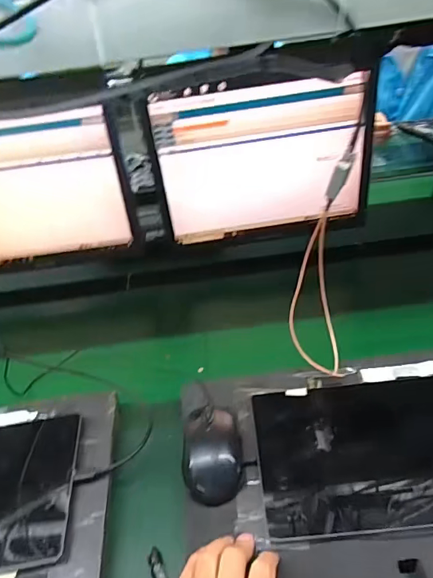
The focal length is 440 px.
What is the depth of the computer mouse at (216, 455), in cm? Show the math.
Edge pixels: (211, 405), (211, 506)
True size ~ 10.8 cm
Size in pixels = 506 - 405 = 101 px
Depth = focal length * true size / size in pixels = 440 * 10.8 / 101 = 47.0 cm
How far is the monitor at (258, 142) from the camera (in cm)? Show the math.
Edge pixels: (155, 150), (364, 150)
True size ~ 35.5 cm
Size in pixels = 364 - 155 = 209 px
Depth = focal length * true size / size in pixels = 440 * 35.5 / 209 = 74.7 cm
